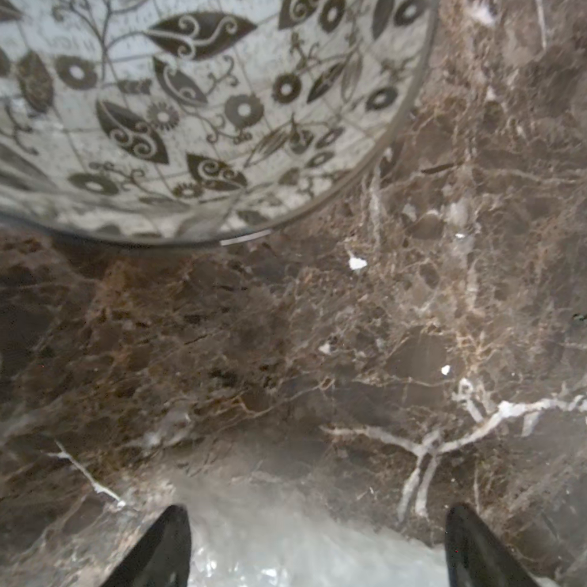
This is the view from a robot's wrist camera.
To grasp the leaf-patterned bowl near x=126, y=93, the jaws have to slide left.
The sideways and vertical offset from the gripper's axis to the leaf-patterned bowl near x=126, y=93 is 5.0 cm to the left and 8.9 cm up.
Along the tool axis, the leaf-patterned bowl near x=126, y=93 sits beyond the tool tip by 5.3 cm.
